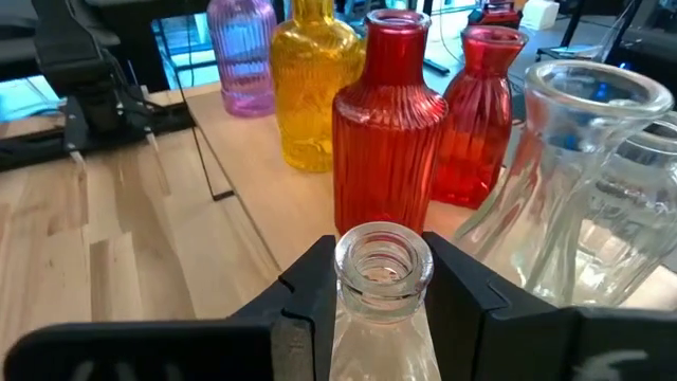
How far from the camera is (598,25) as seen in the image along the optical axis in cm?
348.5

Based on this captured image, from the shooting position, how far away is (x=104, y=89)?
1.674 feet

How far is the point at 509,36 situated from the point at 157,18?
0.922 m

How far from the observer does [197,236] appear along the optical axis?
0.415 metres

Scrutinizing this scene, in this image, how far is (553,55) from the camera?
3.087 m

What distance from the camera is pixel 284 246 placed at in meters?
0.215

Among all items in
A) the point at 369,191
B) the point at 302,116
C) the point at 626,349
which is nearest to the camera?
the point at 626,349

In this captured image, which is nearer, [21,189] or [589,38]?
[21,189]

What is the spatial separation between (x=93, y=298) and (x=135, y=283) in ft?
0.129

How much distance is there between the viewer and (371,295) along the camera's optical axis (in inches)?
3.49

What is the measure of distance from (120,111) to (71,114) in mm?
105

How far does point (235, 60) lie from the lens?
311 millimetres

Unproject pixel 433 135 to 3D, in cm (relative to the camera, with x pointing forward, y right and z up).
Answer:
(16.9, 4.3, 2.7)

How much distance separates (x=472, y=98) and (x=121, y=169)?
0.519m

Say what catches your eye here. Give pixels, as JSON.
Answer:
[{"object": "small clear vase", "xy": [383, 264]}]

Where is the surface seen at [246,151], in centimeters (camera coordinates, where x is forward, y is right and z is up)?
(29.6, -8.5, 3.4)

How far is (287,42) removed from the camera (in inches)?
8.79

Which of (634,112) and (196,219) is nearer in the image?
(634,112)
